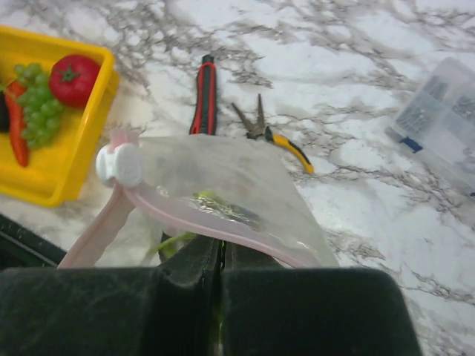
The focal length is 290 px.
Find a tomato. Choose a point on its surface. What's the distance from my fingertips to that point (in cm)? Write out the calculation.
Where the fingertips would meet: at (227, 218), depth ≈ 14.9 cm
Tomato: at (75, 73), depth ≈ 42.2 cm
Forward = object depth - fingertip depth = 42.2 - 14.9 = 27.3 cm
Right of the fingertips ≈ -23.4 cm
Down from the fingertips ≈ -17.5 cm
Total distance = √(forward² + right² + down²) = √(27.3² + (-23.4)² + (-17.5)²) = 40.0 cm
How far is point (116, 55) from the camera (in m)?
0.50
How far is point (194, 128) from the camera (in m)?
0.45
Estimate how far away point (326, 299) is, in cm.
3.2
